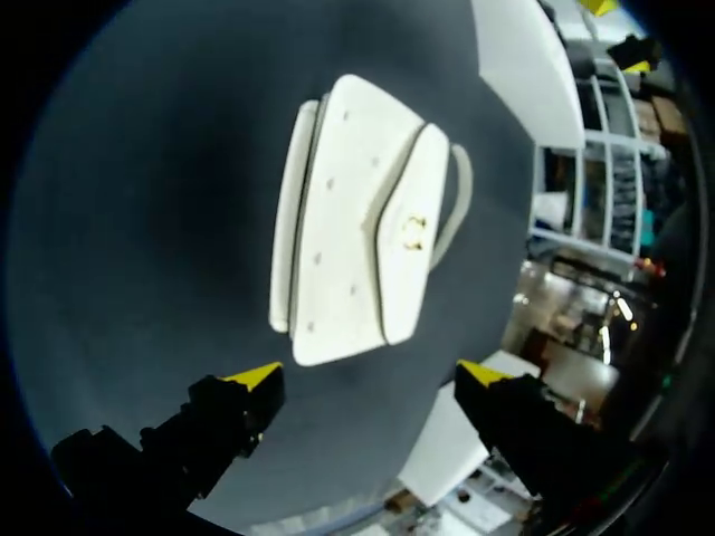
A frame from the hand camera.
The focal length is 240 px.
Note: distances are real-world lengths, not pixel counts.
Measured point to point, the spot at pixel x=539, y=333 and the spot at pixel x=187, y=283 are 463cm apart.
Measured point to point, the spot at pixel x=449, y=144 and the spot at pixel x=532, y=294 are 415cm apart.
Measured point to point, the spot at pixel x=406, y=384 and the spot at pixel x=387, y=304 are 23cm apart.
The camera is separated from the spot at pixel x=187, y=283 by 14cm.
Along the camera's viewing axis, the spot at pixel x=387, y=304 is 19cm out.
